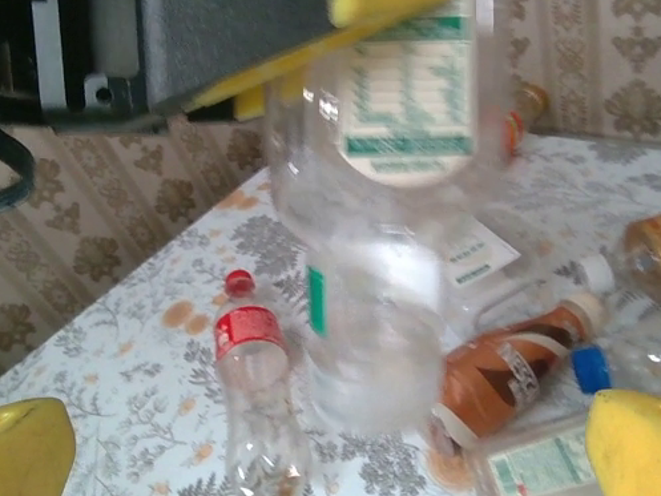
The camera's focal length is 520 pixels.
Q: Please report the distance between the lens and the surface at x=415, y=109. I need it in inches.
A: Approx. 4.6 inches.
Q: Work out whether the red-capped bottle @ x=252, y=395 or the surface at x=652, y=406 is the more distant one.
A: The red-capped bottle @ x=252, y=395.
Q: Given the surface at x=232, y=387 and the surface at x=482, y=128, return the one farther from the camera.
A: The surface at x=232, y=387.
